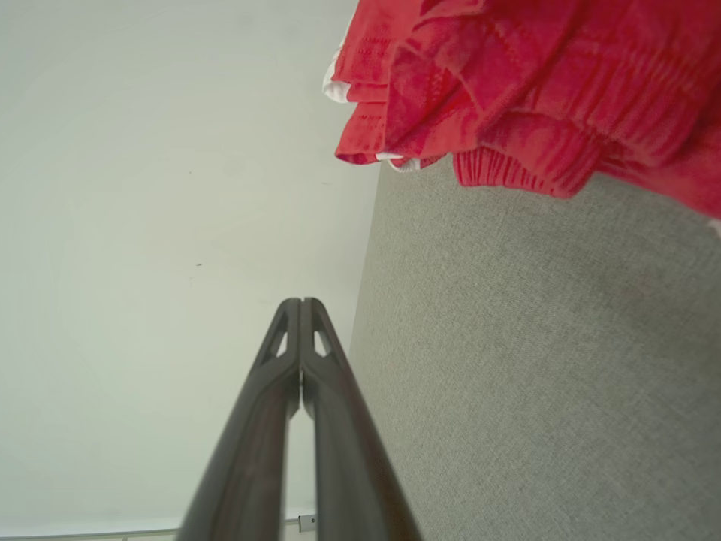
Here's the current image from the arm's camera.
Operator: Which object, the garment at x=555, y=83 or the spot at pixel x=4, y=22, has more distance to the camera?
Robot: the spot at pixel x=4, y=22
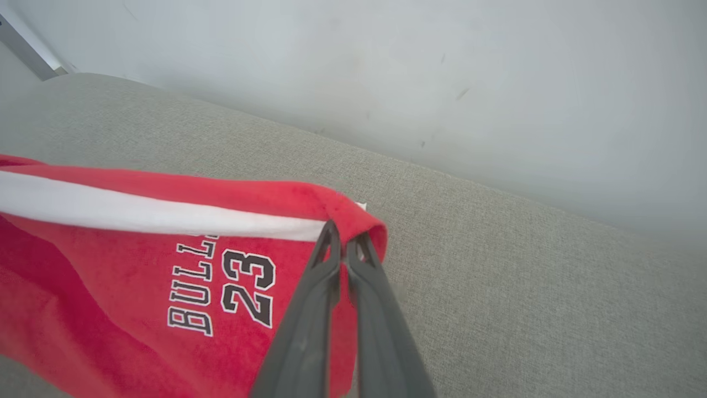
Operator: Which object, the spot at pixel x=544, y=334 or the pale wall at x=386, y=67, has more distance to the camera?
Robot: the pale wall at x=386, y=67
